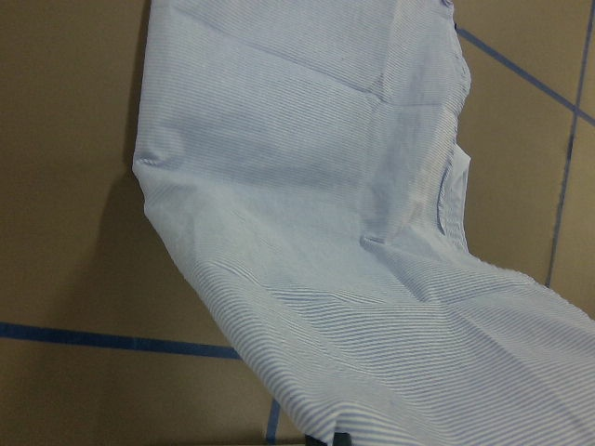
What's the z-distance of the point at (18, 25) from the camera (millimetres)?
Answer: Approximately 288 millimetres.
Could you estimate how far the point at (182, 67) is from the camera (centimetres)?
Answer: Approximately 32.0 centimetres.
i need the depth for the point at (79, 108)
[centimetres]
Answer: Approximately 30.0 centimetres.
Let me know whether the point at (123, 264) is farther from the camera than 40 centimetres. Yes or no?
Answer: No.
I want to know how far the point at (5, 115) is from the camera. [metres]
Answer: Approximately 0.282 metres.
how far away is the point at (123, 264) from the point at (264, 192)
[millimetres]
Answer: Approximately 117 millimetres.
